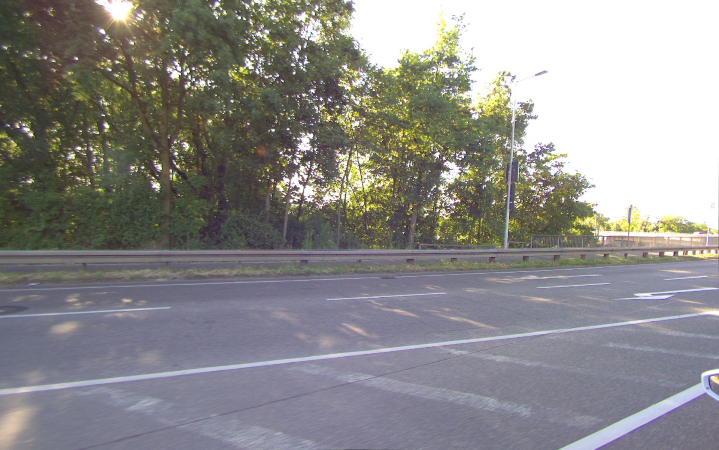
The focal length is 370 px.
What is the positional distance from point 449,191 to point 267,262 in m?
10.3

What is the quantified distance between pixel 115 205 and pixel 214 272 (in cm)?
513

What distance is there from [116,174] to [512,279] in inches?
537

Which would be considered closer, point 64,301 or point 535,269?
point 64,301

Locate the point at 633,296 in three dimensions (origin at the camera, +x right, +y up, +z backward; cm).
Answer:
(636, -154, -864)

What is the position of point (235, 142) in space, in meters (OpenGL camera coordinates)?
(-3.92, 2.52, -11.39)

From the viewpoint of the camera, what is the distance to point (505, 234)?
67.3 feet

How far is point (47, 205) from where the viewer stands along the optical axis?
40.4ft

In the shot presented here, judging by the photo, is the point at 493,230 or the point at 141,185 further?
the point at 493,230

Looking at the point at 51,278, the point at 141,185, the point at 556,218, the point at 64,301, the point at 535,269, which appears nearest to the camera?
the point at 64,301

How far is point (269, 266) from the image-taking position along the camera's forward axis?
1156 centimetres

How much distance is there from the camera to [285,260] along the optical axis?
1379cm

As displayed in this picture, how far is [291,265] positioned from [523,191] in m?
17.3

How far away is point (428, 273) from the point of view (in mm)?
12573

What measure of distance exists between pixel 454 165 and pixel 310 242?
344 inches

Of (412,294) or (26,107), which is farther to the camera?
(26,107)

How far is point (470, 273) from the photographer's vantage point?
1265 centimetres

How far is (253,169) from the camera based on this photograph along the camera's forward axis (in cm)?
1390

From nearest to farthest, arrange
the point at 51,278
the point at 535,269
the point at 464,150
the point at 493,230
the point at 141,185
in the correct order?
1. the point at 51,278
2. the point at 141,185
3. the point at 535,269
4. the point at 464,150
5. the point at 493,230

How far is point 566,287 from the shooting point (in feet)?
32.6

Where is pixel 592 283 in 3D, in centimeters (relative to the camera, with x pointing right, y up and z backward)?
(666, -155, -1067)

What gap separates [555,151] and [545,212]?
13.1 feet

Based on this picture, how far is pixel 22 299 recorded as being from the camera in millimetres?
7225
